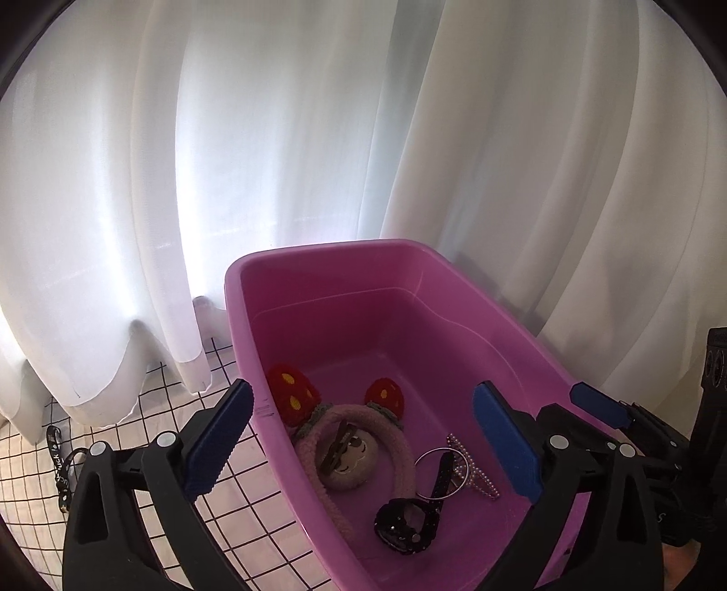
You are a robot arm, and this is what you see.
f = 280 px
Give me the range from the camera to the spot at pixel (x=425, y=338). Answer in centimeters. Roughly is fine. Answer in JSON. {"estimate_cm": 37}
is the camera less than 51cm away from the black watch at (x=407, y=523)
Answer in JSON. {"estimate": true}
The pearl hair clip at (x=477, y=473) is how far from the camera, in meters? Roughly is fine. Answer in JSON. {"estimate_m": 0.29}
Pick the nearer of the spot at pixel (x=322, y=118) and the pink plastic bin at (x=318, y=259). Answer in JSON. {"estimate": "spot at pixel (x=322, y=118)"}
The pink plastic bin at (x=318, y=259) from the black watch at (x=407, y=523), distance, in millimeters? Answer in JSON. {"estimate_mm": 288}
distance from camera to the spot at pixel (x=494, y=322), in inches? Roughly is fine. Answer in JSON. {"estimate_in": 11}
